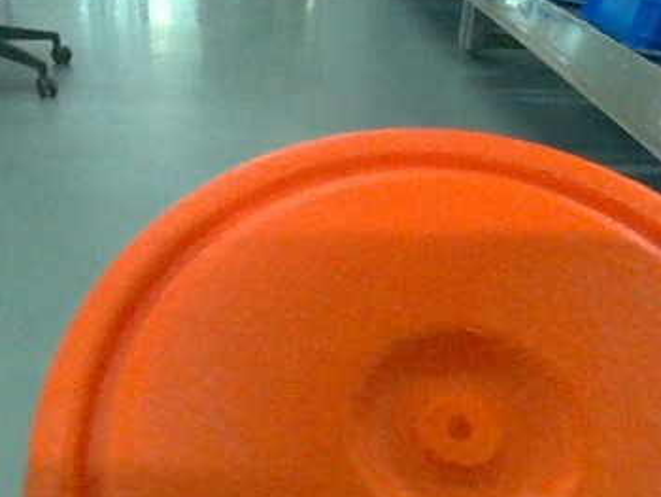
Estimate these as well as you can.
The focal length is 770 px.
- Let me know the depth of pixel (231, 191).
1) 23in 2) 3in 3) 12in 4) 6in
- 2)
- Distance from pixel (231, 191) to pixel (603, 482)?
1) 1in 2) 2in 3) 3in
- 2)
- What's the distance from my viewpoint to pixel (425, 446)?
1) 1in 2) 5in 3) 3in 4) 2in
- 3)
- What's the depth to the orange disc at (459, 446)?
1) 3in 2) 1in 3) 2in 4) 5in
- 1)
